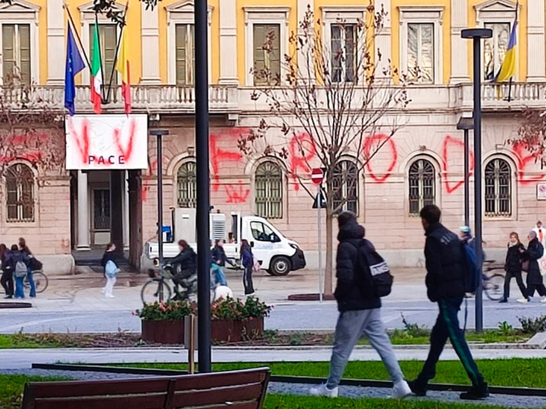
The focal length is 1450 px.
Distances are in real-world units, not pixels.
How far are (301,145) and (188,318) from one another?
3528 centimetres

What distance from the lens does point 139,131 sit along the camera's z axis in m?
47.0

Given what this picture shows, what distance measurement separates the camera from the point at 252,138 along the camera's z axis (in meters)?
42.9

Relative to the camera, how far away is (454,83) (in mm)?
50259

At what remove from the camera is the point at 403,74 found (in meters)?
49.4

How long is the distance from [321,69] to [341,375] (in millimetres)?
27393

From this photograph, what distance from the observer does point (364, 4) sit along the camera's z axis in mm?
50109

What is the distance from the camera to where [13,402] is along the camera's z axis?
42.0 feet

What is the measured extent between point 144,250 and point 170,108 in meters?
4.82

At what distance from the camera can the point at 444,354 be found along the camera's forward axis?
66.6 feet

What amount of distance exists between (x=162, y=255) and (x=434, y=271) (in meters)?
30.3

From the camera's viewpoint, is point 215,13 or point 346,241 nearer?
point 346,241

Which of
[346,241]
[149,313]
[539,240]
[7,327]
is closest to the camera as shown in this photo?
[346,241]

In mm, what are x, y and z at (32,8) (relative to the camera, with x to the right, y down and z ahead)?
(-8064, -6577, 48501)

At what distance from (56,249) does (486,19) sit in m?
16.7

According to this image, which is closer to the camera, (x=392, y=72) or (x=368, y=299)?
(x=368, y=299)

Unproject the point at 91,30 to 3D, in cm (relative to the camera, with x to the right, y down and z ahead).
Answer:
(-599, -575, 4784)

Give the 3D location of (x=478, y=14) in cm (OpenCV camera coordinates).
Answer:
(706, -655, 5062)

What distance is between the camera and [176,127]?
161 feet

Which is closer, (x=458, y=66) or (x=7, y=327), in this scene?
(x=7, y=327)

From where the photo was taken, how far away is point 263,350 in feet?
71.8

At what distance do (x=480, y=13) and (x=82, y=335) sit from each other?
94.9 ft

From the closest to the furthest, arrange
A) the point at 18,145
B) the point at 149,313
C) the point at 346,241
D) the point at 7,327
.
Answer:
the point at 346,241 < the point at 149,313 < the point at 7,327 < the point at 18,145
